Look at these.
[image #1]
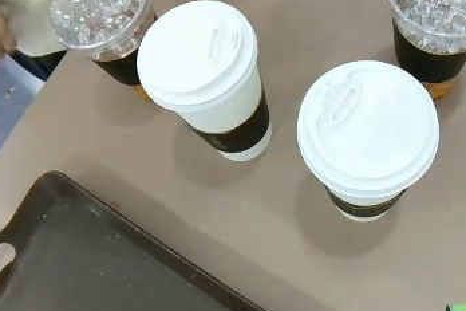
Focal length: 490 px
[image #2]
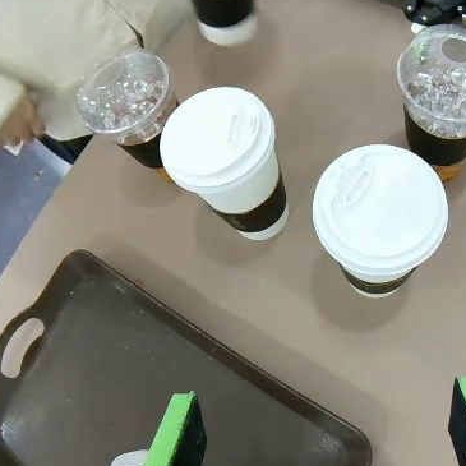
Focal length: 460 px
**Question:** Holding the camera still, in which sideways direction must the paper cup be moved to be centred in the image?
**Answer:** Left.

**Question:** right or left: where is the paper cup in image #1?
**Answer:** Right.

